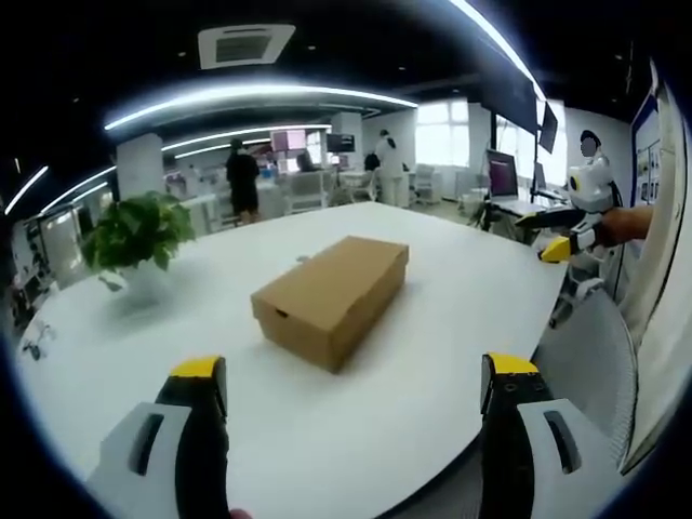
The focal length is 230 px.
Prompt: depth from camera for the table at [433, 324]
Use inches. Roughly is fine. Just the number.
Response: 15

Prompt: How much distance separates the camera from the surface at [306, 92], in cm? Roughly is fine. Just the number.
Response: 407

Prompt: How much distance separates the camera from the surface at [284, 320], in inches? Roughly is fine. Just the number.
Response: 12

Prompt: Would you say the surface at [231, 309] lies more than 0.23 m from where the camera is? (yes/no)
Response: yes

